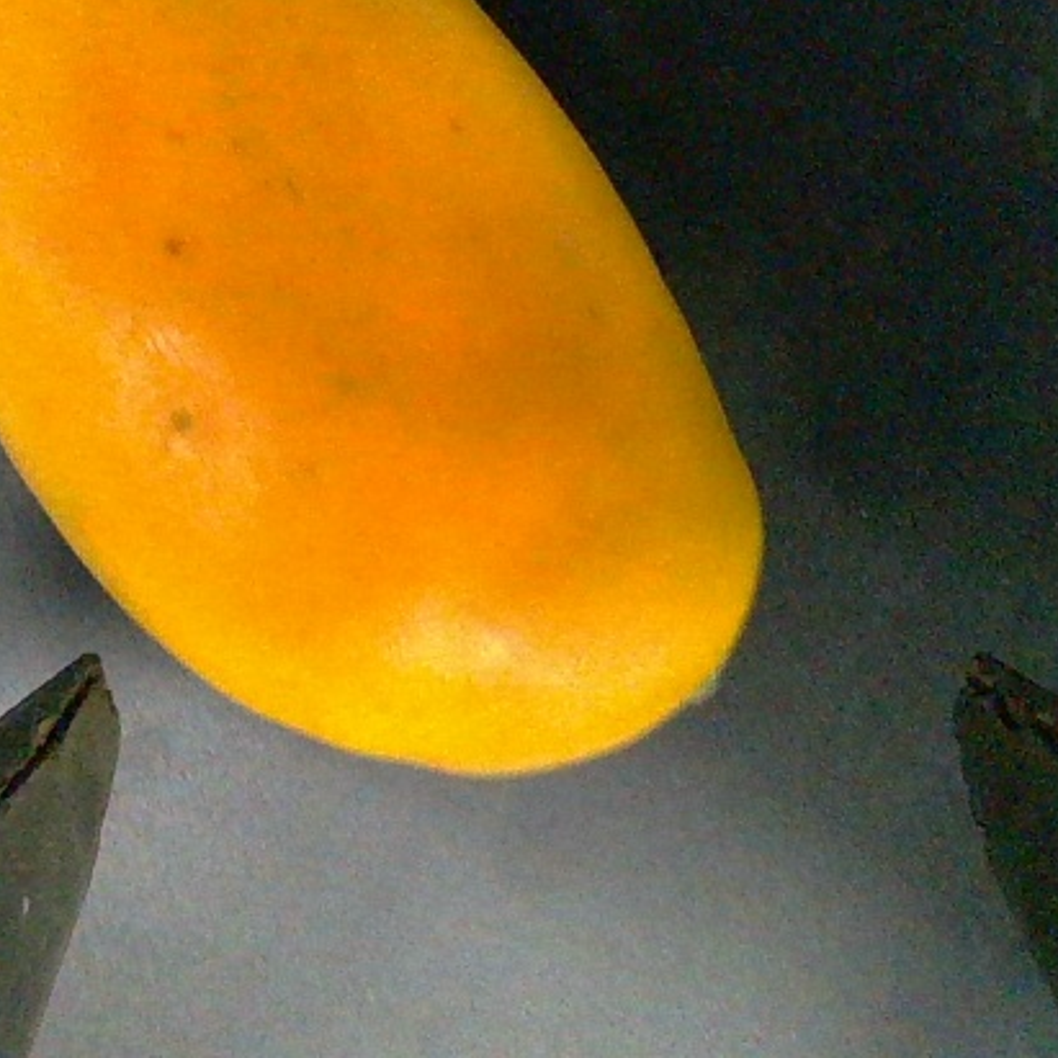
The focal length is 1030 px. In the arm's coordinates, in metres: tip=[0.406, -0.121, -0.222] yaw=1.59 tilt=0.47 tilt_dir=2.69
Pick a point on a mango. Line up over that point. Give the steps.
Mango: at (227, 287)
Where the gripper would land: (512, 682)
Error right in the picture ≈ -0.027 m
Error up in the picture ≈ 0.037 m
Picture right, in the arm's axes = (cos(yaw), sin(yaw)) = (cos(1.59), sin(1.59)) = (-0.019, 1.000)
Picture up, in the arm's axes = (-sin(yaw), cos(yaw)) = (-1.000, -0.019)
Move = error right · picture right + error up · picture up = -0.027 · (-0.019, 1.000) + 0.037 · (-1.000, -0.019) = (-0.036, -0.028) m
Target = tip + move = (0.406, -0.121) + (-0.036, -0.028) = (0.370, -0.149) m
Length of the move = √((-0.036)² + (-0.028)²) = 0.046 m
Lined up already (within 0.02 m)? 0.046 ≥ 0.02, so no
